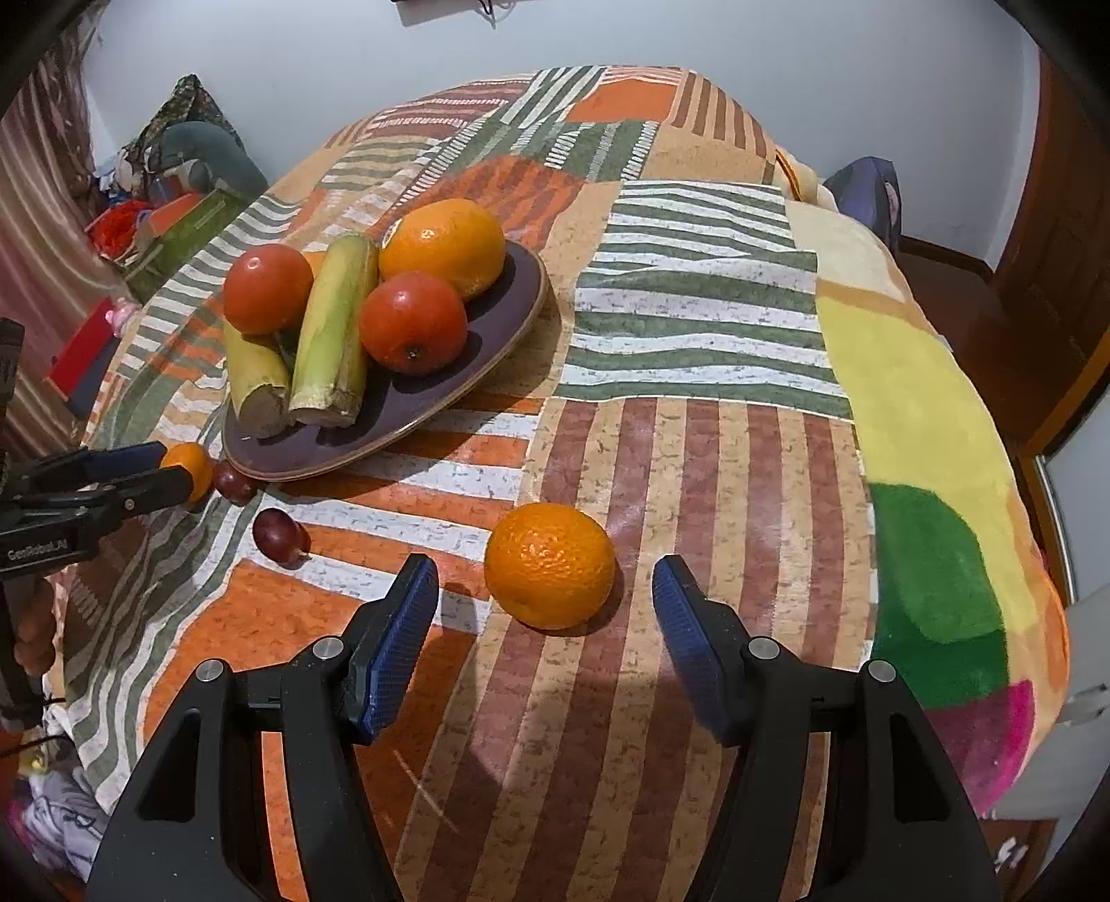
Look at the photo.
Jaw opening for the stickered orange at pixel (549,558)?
3.5 cm
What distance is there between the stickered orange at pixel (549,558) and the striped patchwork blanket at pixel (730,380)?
10.8 cm
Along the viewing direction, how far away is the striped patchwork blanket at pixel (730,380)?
16.1 cm
